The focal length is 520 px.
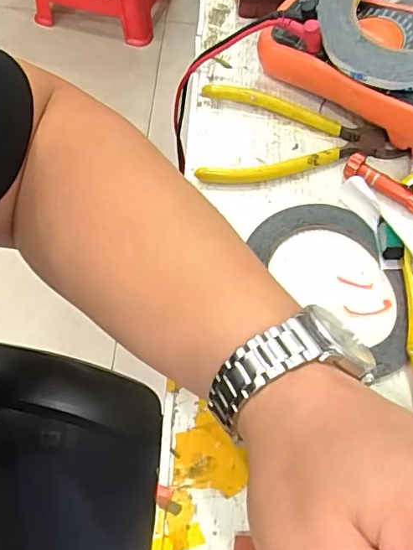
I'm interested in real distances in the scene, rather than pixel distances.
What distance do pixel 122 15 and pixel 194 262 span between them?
5.265ft

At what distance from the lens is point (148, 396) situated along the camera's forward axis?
426 mm

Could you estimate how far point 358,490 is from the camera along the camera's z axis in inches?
5.72

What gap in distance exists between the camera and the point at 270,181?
354 millimetres

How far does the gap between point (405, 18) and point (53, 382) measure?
1.212ft

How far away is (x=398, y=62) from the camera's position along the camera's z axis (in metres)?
0.328

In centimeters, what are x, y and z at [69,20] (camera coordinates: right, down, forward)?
(-44.7, -83.6, 171.1)

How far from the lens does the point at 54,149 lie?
0.287 metres

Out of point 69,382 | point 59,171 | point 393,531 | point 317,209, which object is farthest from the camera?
point 69,382

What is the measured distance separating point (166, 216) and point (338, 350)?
0.110 metres

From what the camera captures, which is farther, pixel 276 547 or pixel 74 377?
pixel 74 377

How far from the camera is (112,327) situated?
0.270 m

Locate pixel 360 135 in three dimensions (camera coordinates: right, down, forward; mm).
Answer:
(111, -101, 366)

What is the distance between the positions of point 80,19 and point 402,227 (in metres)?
1.682

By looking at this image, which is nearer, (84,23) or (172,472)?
(172,472)

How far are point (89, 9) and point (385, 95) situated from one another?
61.21 inches

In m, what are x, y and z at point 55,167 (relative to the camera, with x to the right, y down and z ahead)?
(-0.082, -0.059, 0.287)

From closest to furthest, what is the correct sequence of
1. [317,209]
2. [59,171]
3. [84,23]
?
[59,171] < [317,209] < [84,23]

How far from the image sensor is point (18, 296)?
48.30 inches

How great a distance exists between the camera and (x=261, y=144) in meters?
0.375

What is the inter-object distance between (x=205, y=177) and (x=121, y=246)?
106 mm

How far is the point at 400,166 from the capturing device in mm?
372
